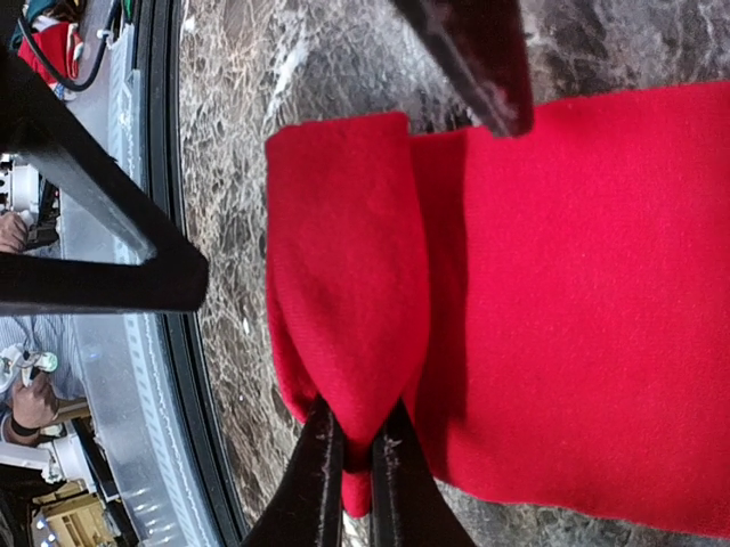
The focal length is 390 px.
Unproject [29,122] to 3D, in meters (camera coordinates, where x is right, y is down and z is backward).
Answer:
(-0.071, -0.033, -0.060)

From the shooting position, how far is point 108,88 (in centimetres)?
24.6

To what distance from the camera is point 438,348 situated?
0.255 feet

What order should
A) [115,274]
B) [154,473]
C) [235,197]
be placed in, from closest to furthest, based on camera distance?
[115,274]
[235,197]
[154,473]

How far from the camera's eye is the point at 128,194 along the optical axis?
0.248 ft

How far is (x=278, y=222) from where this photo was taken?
0.235ft

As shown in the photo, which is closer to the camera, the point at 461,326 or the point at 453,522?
the point at 453,522

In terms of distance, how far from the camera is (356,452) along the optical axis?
0.230 ft

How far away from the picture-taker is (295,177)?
0.226ft

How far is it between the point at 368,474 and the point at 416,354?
2.7 cm

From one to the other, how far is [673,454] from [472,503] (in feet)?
0.168

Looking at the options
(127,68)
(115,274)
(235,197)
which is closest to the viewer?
(115,274)

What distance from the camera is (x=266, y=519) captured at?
43 mm

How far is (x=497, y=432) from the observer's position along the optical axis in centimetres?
7.0

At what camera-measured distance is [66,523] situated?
6.470ft

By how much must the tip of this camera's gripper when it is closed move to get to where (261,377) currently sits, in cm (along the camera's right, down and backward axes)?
(-3.4, 0.8, -5.6)

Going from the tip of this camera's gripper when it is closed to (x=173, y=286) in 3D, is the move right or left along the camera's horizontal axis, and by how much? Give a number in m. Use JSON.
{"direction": "left", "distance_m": 0.040}

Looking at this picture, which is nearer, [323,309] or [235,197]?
[323,309]

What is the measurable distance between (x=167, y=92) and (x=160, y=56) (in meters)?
0.031

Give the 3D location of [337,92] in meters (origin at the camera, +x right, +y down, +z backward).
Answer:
(-0.004, -0.048, -0.096)

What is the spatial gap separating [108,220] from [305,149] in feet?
0.156

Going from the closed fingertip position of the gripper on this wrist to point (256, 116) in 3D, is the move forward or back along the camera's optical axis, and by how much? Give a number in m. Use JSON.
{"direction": "forward", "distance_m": 0.040}

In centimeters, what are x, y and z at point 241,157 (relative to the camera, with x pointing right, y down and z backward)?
(-3.9, -4.1, -12.9)

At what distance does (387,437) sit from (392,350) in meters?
0.015

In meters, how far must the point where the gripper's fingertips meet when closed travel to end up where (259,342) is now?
0.064

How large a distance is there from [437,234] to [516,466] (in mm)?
50

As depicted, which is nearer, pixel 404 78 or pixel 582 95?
pixel 582 95
